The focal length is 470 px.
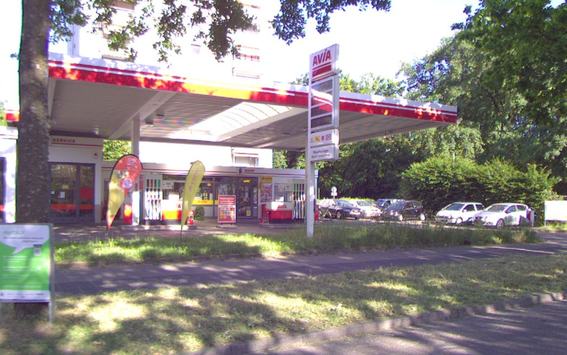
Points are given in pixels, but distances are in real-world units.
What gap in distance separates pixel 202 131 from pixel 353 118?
10682 mm

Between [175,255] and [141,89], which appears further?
[141,89]

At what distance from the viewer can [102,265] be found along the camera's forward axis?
10.5 meters

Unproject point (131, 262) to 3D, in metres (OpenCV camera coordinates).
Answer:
(-3.61, 1.94, 10.86)

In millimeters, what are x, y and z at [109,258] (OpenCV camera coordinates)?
(-4133, 1839, 10832)

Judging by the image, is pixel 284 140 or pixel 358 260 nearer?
pixel 358 260

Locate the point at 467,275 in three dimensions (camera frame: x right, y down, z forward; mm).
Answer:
(3775, 1956, 9835)

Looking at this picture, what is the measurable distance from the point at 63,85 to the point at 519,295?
558 inches

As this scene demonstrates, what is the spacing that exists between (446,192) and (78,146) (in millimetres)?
24942

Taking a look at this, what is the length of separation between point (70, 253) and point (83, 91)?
7184 millimetres

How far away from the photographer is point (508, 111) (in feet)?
173

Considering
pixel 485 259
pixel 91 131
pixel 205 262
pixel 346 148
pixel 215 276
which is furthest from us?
pixel 346 148

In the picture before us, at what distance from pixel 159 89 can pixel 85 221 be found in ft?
35.6

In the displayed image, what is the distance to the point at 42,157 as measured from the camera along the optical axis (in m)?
5.47

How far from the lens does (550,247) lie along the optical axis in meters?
15.9

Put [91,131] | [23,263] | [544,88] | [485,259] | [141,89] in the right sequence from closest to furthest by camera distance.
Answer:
[23,263], [485,259], [141,89], [544,88], [91,131]

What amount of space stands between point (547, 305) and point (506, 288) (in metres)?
0.82

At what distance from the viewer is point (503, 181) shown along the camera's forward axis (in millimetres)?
30548

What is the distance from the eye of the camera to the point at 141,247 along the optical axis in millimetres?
11772

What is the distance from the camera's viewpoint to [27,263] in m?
5.25

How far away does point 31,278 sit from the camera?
5229mm

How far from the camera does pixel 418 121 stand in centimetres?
2265

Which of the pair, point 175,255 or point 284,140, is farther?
point 284,140
